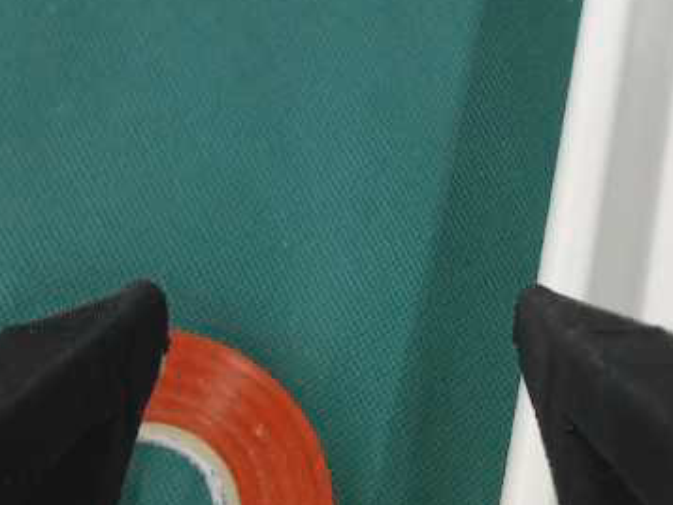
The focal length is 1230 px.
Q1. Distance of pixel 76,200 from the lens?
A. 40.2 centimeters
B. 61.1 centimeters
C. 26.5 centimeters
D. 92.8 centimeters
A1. C

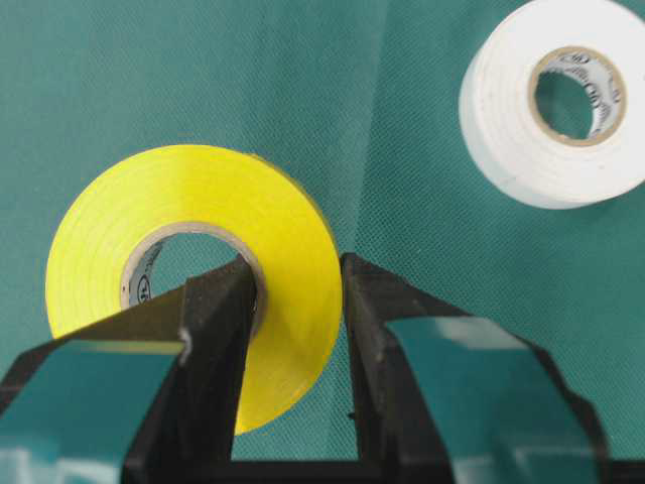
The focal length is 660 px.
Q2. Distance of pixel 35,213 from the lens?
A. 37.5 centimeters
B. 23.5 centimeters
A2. B

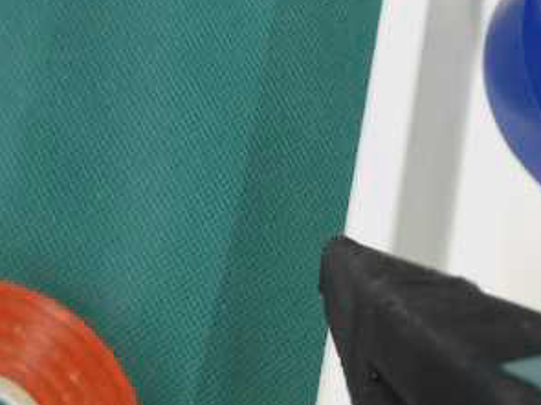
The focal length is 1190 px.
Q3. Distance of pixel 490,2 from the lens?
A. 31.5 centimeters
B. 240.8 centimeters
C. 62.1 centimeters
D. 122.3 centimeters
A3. A

